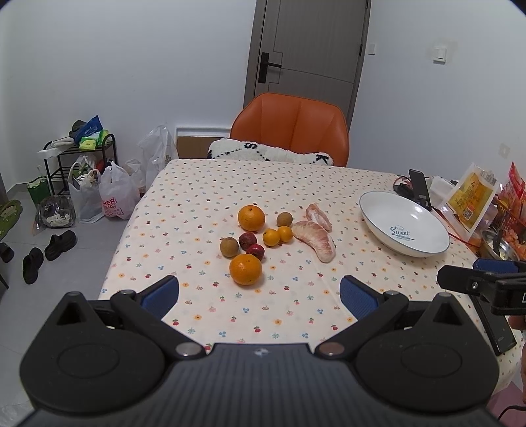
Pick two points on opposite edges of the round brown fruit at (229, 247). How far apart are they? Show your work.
True size ≈ 2.7 cm
Edge pixels: (229, 237), (229, 257)
Size in pixels = 257 - 237 = 20 px
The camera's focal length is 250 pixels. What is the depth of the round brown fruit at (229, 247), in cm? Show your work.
Depth = focal length × true size / size in pixels = 250 × 2.7 / 20 = 33.8 cm
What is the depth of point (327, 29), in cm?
136.2
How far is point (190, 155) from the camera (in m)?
1.717
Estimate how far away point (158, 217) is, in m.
0.387
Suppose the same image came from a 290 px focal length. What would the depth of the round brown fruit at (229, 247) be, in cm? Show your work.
Depth = focal length × true size / size in pixels = 290 × 2.7 / 20 = 39.1 cm
